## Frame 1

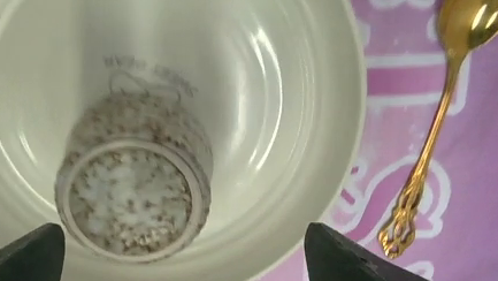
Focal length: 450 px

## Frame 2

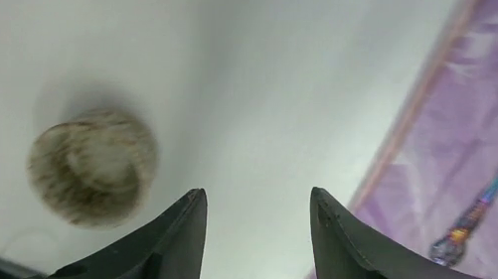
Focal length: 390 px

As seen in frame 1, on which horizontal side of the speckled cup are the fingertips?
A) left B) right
B
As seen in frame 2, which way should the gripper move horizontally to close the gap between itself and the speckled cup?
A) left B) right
A
